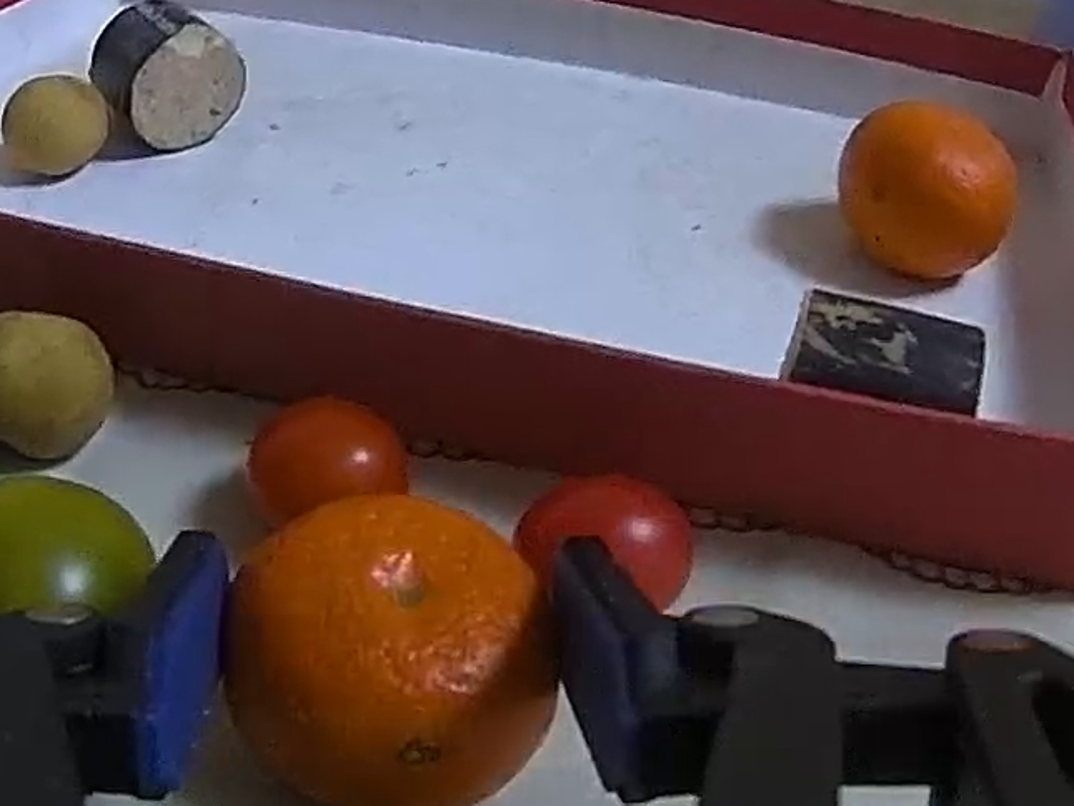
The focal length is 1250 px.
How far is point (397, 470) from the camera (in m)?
0.199
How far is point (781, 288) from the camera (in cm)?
27.3
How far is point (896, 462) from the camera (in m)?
0.188
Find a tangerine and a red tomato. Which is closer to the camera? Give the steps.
Tangerine: at (390, 671), depth ~ 12.0 cm
Red tomato: at (650, 522), depth ~ 18.1 cm
Depths: 12.0 < 18.1
Closer: tangerine
